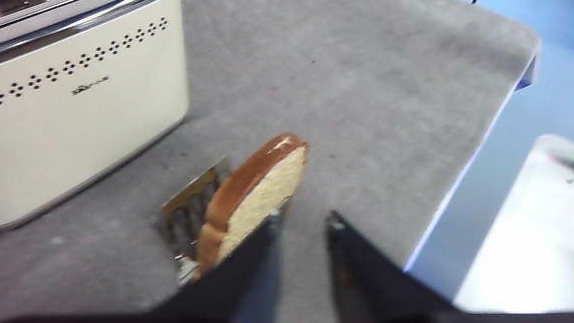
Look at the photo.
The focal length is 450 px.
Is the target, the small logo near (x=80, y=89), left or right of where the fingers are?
left
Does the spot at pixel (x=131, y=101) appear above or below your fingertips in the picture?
above
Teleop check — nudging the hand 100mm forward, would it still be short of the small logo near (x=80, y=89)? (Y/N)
Y
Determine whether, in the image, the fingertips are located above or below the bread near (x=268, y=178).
below
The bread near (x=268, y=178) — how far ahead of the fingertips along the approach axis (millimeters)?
167mm
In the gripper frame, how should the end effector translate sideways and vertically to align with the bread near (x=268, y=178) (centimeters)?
2.5cm to the left, 6.6cm down
